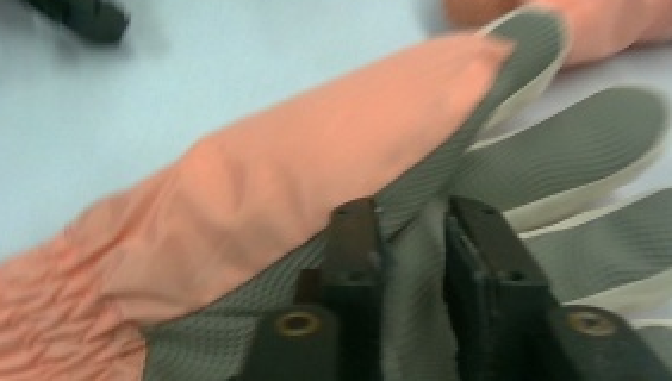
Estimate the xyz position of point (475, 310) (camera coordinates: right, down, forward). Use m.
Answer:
(0.021, 0.018, 0.077)

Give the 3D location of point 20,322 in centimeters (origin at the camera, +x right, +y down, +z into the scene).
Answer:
(-8.4, 3.5, 14.1)

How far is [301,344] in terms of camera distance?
0.064 meters

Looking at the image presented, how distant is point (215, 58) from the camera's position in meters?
0.207

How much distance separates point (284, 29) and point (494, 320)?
16.8cm

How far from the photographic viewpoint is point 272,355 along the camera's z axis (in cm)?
6.2

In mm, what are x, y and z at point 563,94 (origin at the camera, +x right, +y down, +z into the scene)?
(80, -34, 179)

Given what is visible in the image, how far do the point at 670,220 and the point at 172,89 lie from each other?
0.558ft

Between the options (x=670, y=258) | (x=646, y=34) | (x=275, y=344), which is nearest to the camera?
(x=275, y=344)

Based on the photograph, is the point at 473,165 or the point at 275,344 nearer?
the point at 275,344

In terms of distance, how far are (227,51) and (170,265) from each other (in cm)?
10.4

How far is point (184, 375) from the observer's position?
0.129 m

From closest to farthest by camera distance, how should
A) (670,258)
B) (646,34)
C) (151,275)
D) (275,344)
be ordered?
(275,344) → (670,258) → (151,275) → (646,34)

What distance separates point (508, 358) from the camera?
0.237 feet

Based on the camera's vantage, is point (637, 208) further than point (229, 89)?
No

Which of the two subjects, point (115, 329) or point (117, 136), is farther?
point (117, 136)

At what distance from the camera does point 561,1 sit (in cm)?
16.1

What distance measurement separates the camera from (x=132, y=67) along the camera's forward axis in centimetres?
20.9

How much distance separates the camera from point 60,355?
0.137 meters

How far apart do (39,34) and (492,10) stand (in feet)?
0.596

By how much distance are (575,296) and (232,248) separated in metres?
0.083

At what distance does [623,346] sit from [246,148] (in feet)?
0.349

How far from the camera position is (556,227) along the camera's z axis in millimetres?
127
